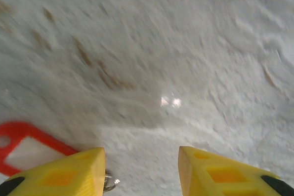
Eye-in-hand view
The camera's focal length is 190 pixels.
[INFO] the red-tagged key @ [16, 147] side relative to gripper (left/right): left
